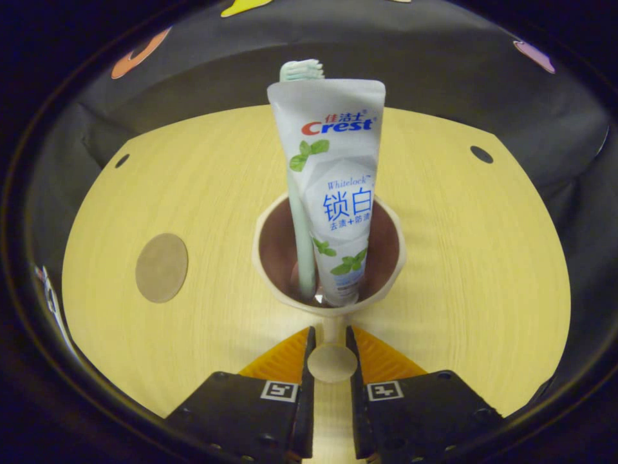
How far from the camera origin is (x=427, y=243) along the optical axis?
0.616ft

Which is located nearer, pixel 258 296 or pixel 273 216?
pixel 273 216

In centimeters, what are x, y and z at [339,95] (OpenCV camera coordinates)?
(0.8, -5.0, 5.2)

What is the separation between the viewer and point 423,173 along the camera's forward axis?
0.774ft

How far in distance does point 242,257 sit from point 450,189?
0.890ft

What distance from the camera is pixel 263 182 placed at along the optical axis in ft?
0.807

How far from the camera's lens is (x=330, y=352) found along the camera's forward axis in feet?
0.280

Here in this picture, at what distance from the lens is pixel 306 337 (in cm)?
12.1

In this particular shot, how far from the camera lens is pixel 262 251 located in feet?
0.367

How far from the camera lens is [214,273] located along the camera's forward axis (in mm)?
192

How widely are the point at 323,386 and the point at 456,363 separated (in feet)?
0.438

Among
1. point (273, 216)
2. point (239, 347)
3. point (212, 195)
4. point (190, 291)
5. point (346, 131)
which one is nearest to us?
point (346, 131)

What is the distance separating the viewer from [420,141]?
27.4cm

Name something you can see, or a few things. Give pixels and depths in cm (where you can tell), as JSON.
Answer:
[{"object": "round brown coaster", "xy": [161, 267], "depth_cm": 19.9}, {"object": "cream cup", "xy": [392, 227]}, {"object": "white toothpaste tube", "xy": [333, 181], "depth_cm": 7.4}, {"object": "wooden desktop", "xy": [468, 270], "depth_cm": 16.7}, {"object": "pale green toothbrush", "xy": [303, 244]}]

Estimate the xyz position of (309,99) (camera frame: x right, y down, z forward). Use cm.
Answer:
(-0.1, -4.9, 5.4)

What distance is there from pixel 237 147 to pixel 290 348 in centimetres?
31.5

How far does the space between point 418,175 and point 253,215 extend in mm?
215

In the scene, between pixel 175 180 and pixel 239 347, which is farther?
pixel 175 180
